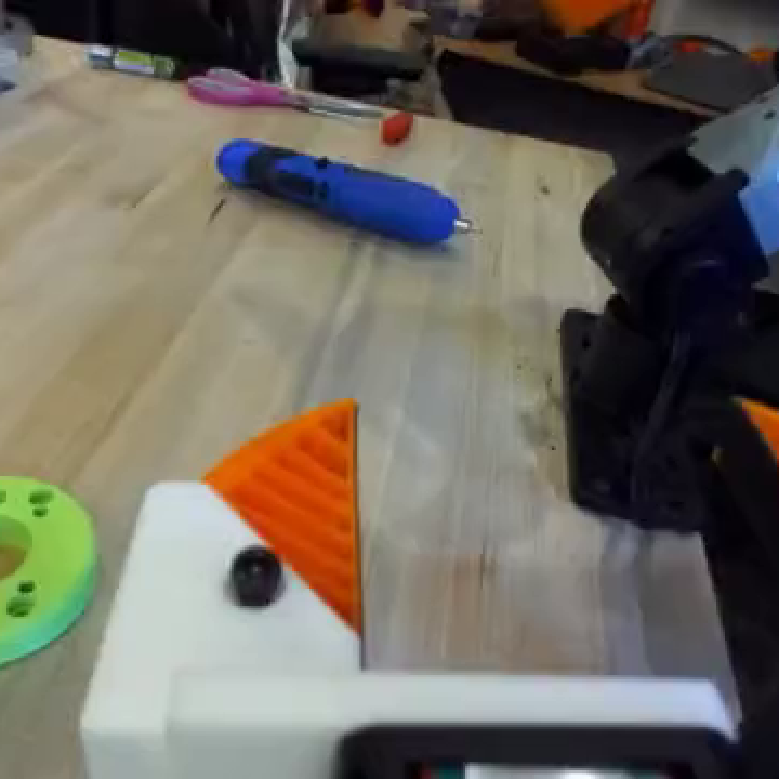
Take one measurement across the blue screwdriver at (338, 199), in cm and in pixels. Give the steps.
True size: about 4.5 cm
Edge pixels: (333, 222), (348, 165)
Size in the image = sqrt((348 - 333)^2 + (222 - 165)^2) = 59 px
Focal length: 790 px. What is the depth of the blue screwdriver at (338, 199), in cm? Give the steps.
Distance from the camera = focal length * true size / size in the image = 790 * 4.5 / 59 = 60.3 cm
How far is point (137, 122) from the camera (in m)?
0.76
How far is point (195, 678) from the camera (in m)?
0.11
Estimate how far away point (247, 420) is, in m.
0.43
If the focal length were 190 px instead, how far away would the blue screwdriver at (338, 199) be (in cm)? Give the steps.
Distance from the camera = focal length * true size / size in the image = 190 * 4.5 / 59 = 14.5 cm
